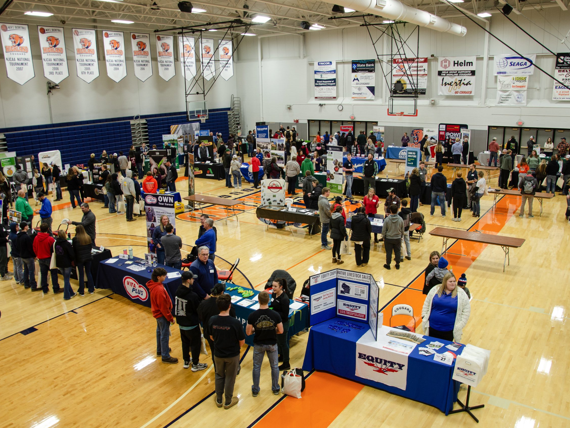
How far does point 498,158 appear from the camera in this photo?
20.5 metres

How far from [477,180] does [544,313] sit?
22.2ft

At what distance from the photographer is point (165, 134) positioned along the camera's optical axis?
25723mm

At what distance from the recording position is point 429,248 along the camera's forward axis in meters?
11.2

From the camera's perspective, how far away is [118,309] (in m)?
8.38

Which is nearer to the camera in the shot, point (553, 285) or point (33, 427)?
point (33, 427)

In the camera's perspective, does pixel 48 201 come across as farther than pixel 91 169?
No

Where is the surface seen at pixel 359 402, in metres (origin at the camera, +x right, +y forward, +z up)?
(0.90, 5.66, -2.28)

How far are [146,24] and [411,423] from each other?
24.4 metres

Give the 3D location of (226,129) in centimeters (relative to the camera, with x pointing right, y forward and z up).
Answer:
(-372, 2978, 538)

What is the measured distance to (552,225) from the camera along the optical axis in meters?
12.7

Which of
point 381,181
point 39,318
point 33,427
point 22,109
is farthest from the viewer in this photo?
point 22,109

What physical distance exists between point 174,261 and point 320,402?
4.09 metres

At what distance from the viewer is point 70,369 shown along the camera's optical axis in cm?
657

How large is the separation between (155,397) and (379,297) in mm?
3738

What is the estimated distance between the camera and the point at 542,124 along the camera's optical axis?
2083 cm

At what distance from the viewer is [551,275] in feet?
30.8

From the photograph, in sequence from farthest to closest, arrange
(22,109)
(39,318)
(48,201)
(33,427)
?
(22,109), (48,201), (39,318), (33,427)

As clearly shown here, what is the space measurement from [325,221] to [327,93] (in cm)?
1778

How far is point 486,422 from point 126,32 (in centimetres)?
2387

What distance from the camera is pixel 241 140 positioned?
26693mm

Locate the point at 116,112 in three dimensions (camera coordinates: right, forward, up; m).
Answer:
(-8.57, 23.76, 5.17)

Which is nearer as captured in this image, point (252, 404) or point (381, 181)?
point (252, 404)
